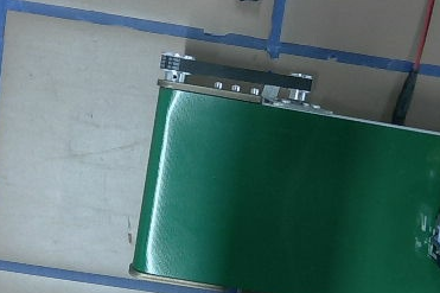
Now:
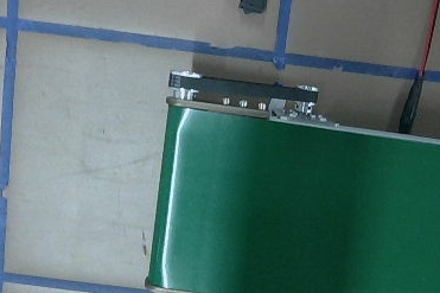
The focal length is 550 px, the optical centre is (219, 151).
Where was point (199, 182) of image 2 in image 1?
[189, 167]
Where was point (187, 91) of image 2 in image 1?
[179, 74]
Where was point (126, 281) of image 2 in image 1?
[109, 270]
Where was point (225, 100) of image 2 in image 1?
[218, 84]
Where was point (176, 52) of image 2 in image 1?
[168, 37]
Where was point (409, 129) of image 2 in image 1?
[402, 121]
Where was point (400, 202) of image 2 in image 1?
[391, 193]
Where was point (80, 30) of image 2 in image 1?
[71, 10]
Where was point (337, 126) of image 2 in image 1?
[330, 113]
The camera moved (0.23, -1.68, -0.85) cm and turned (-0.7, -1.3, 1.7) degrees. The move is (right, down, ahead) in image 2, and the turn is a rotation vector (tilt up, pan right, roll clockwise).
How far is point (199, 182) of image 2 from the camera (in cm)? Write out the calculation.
In image 1: (189, 167)
Lens distortion: small
Corrected for the turn = (189, 167) rotated by (0.7, 1.3, -1.7) degrees = (202, 161)
Disparity in y = 161 - 182 = -21 px
Pixels from centre = 161 - 151 = 10 px
Depth = (focal length · move down - pixels from centre · move ahead) / disparity = (550 · (-1.68) - 10 · (-0.85)) / (-21) = (-924 - (-8.5)) / (-21) = -915.5 / (-21) = 43.6 cm
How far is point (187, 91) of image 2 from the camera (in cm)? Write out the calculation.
In image 1: (179, 74)
Lens distortion: small
Corrected for the turn = (179, 74) rotated by (0.7, 1.3, -1.7) degrees = (189, 68)
Disparity in y = 68 - 91 = -23 px
Pixels from centre = 68 - 151 = -83 px
Depth = (focal length · move down - pixels from centre · move ahead) / disparity = (550 · (-1.68) - (-83) · (-0.85)) / (-23) = (-924 - 70.55) / (-23) = -994.55 / (-23) = 43.2 cm
